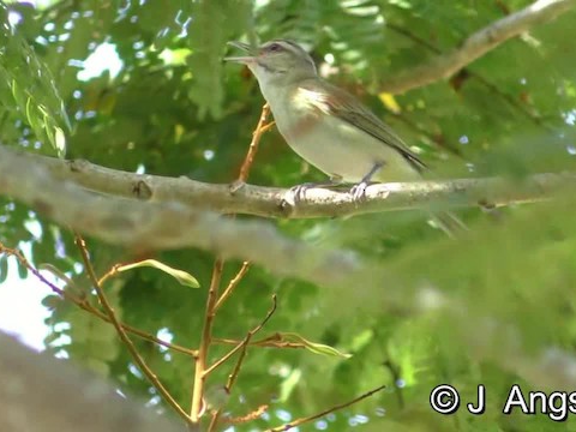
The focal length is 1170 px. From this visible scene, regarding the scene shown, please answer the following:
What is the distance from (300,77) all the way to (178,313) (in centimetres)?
173

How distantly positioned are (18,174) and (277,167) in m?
4.85

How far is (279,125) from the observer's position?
22.0 ft

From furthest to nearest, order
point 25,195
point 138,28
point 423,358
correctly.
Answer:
point 138,28
point 423,358
point 25,195

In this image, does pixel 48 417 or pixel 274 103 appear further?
pixel 274 103

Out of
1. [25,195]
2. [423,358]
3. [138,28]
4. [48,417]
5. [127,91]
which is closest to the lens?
[48,417]

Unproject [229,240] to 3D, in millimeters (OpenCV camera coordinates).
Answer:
(-96, 41, 1933)

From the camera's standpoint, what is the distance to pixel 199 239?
6.45 feet

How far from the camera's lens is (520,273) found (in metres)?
1.58

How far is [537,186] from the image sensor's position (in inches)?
63.3

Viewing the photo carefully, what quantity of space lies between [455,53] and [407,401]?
2092mm

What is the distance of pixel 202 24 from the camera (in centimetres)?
467

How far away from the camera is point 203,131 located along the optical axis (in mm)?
6743

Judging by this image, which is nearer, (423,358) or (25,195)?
(25,195)

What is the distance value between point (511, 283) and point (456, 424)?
2822mm

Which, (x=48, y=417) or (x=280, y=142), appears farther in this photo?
(x=280, y=142)

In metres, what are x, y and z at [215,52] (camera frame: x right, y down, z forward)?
(-0.30, -0.68, 4.82)

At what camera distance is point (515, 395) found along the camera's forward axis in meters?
4.75

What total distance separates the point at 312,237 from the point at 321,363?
4.11m

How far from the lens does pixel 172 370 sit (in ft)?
19.7

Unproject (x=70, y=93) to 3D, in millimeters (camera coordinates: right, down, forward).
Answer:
(-1181, -667, 6353)

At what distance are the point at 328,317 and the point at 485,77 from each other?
5.33 m

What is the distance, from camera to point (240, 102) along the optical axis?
7227mm
